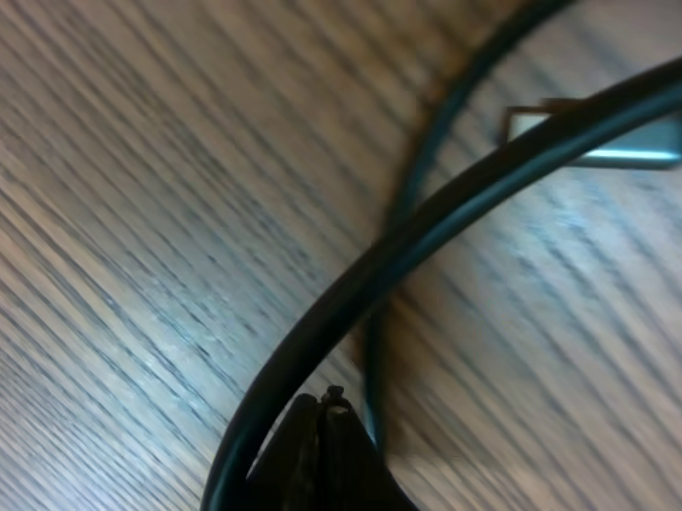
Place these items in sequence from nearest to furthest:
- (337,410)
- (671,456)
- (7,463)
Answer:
(337,410)
(671,456)
(7,463)

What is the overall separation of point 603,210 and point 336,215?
5.5 centimetres

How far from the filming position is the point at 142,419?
0.403 feet

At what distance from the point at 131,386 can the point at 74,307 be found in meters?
0.025

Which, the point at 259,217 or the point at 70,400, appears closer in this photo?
the point at 259,217

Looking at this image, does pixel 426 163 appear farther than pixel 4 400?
No

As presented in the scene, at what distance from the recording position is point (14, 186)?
107 mm

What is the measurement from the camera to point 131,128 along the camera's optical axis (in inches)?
3.93

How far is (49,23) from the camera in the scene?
95mm

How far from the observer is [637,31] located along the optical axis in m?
0.085

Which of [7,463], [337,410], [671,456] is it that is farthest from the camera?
[7,463]

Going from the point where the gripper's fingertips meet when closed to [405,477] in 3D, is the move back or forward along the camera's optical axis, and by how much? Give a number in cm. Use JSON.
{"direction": "forward", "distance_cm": 2.4}

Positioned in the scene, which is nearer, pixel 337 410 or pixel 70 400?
pixel 337 410

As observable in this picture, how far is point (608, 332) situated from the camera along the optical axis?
0.102 meters

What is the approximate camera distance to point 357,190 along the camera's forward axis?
0.099 metres

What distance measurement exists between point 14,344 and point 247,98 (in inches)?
3.62

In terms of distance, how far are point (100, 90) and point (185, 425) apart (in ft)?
0.280

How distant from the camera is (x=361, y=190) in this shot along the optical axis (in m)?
0.099

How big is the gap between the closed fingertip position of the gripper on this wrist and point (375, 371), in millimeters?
21

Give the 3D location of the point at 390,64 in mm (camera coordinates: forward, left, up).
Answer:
(91, -10, 37)

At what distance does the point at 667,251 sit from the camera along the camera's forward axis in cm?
9.6

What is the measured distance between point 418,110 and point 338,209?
2.6 cm

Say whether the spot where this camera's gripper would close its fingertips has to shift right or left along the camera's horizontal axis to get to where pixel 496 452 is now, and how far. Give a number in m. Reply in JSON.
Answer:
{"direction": "right", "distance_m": 0.042}

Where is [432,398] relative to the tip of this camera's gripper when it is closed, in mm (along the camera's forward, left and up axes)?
(17, -26, -1)

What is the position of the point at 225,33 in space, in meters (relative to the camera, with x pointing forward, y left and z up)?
(0.092, 0.023, 0.045)

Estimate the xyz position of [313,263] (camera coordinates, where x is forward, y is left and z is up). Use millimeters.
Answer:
(105, 6, -2)

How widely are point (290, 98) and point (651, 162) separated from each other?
0.070 m
